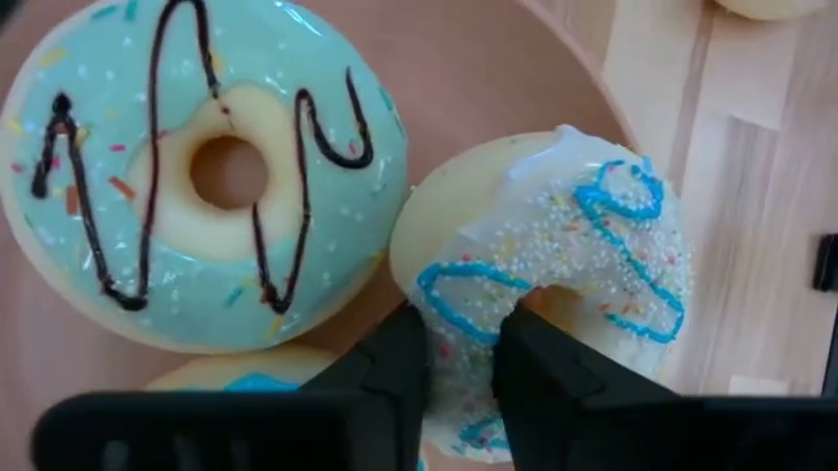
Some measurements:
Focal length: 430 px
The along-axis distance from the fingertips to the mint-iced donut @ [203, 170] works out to 0.007 meters.
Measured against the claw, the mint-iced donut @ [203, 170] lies left.
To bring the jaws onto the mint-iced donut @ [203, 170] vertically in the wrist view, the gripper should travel 0.036 meters up.
